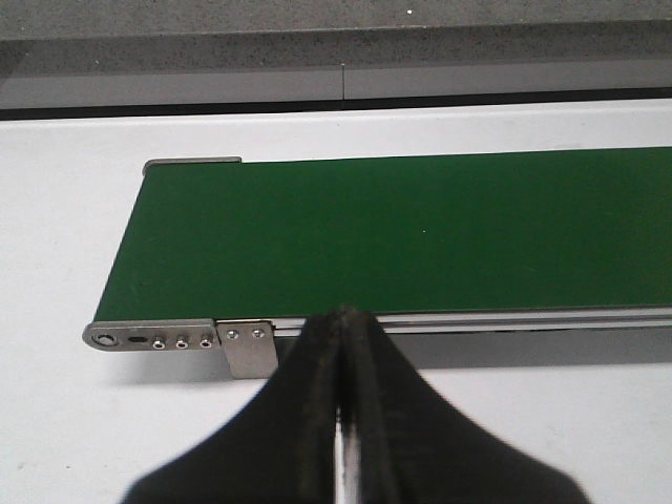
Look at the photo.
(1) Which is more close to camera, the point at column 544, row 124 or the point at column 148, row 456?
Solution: the point at column 148, row 456
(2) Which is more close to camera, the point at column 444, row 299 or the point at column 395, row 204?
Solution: the point at column 444, row 299
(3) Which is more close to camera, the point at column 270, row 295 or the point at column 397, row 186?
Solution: the point at column 270, row 295
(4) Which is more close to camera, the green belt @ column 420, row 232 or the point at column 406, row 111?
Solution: the green belt @ column 420, row 232
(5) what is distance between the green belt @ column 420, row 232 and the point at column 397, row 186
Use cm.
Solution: 5.0 cm
